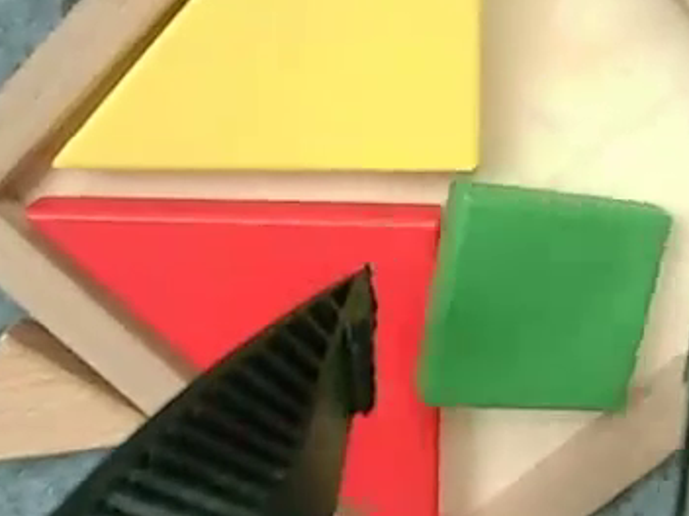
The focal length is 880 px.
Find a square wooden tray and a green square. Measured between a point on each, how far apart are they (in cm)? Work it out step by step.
Square wooden tray: pixel (648, 79), depth ≈ 14.1 cm
Green square: pixel (545, 280), depth ≈ 14.2 cm
Offset in the image plane ≈ 3.6 cm
Depth offset = 14.2 - 14.1 = 0.1 cm
Straight-line distance = √(offset in the image plane² + depth offset²) = √(3.6² + 0.1²) = 3.6 cm
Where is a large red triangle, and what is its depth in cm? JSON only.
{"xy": [204, 270], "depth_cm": 14.6}
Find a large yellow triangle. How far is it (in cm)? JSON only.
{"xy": [327, 51], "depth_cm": 13.5}
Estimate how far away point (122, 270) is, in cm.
14.7
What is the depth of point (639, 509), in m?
0.166
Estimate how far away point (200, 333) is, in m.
0.150
